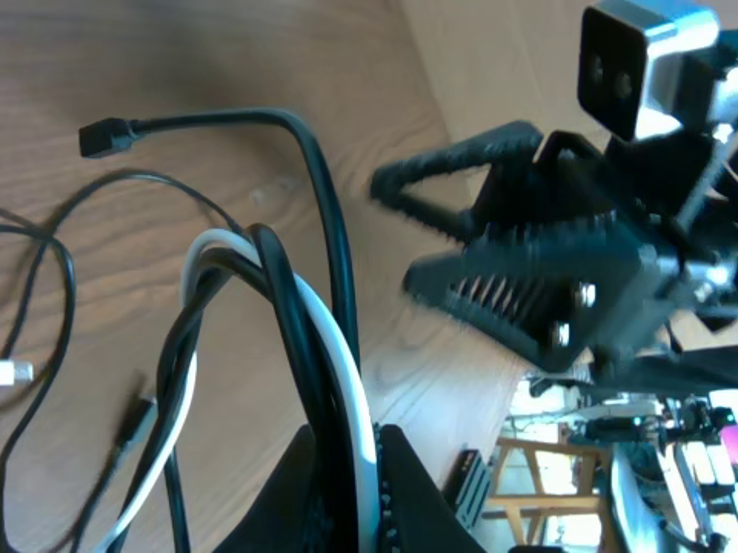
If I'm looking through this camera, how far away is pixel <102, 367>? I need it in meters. 0.318 m
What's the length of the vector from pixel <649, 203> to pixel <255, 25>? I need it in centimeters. 46.3 cm
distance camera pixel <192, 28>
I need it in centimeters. 44.7 cm
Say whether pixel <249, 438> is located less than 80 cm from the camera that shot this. yes
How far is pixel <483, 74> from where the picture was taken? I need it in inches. 33.6 in
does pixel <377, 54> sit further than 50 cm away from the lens yes
